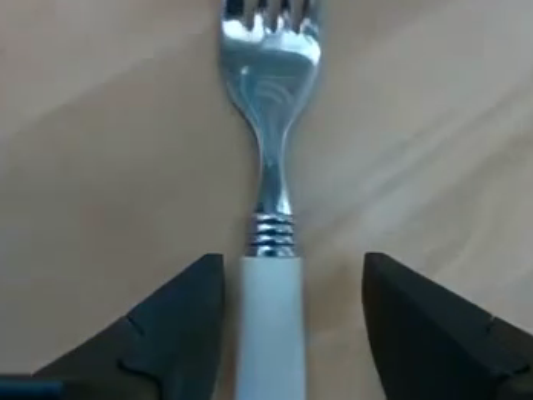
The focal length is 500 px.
**Question:** Left/right offset of the fork near (273, 42) with respect to the end effector?
**Answer:** 0.6 cm to the left.

**Question:** How far is the fork near (273, 42) in front of your fingers, counting only the direction they point?
**Answer:** Approx. 2.3 cm.

**Question:** Looking through the gripper camera, what's the vertical distance between the gripper's aim line and the fork near (273, 42)?
**Answer:** 4.9 cm up.

